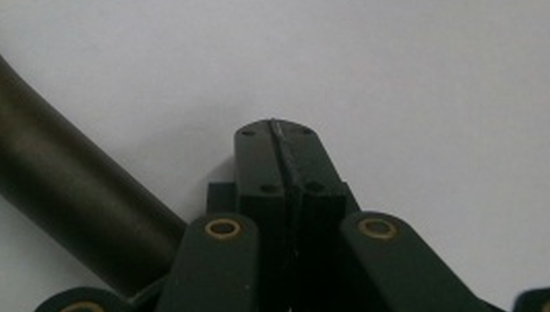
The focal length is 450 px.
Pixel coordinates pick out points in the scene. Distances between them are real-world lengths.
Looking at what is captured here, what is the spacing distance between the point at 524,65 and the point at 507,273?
0.078 meters

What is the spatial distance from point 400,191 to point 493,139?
0.046 meters

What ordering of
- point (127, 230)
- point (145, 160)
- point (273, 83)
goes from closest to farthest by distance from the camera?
point (127, 230)
point (145, 160)
point (273, 83)

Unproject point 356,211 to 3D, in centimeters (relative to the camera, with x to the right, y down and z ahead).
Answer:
(1.4, 1.0, 8.2)

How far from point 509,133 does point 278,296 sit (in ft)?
0.396

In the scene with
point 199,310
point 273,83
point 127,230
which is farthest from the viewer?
point 273,83

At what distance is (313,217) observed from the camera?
0.077 m

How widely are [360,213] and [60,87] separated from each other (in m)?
0.071

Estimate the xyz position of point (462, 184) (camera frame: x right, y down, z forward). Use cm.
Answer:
(5.8, 0.9, 14.7)

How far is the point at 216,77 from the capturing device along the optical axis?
11.6cm

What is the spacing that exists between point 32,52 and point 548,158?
17.0cm

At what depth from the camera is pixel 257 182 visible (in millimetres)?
79

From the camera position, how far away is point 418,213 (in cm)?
13.7

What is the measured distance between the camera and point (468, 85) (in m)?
0.159

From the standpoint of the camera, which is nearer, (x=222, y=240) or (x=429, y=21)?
(x=222, y=240)

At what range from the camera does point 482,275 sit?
0.143 meters

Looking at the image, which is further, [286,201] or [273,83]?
[273,83]

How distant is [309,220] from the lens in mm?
77

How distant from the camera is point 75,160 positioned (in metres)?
0.084

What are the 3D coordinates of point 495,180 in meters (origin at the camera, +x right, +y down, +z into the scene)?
(0.071, 0.008, 0.155)

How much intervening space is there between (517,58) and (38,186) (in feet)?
0.551

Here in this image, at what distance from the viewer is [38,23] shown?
0.098 metres

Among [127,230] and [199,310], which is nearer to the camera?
[199,310]
